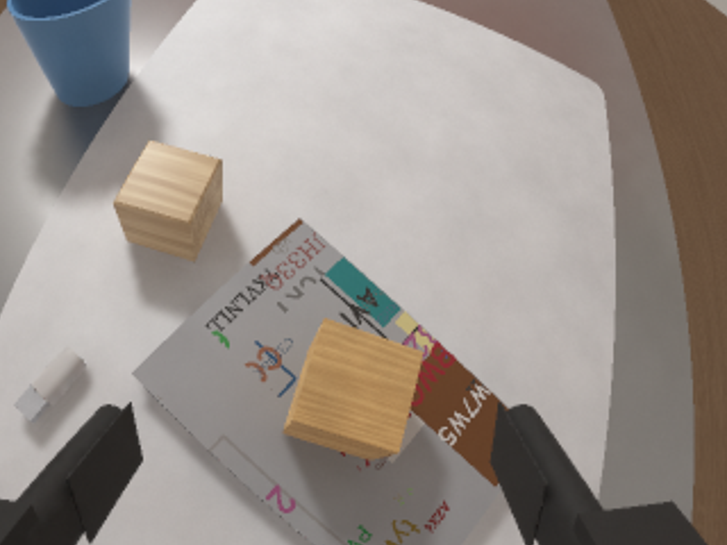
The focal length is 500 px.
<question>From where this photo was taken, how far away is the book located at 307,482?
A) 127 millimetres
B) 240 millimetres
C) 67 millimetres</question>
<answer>B)</answer>
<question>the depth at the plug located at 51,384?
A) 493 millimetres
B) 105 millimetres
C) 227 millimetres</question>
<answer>C)</answer>
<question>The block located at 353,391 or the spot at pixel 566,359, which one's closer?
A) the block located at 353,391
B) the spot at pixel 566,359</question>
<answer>A)</answer>
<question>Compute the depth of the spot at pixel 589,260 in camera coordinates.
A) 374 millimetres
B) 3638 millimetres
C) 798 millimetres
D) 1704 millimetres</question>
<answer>A)</answer>
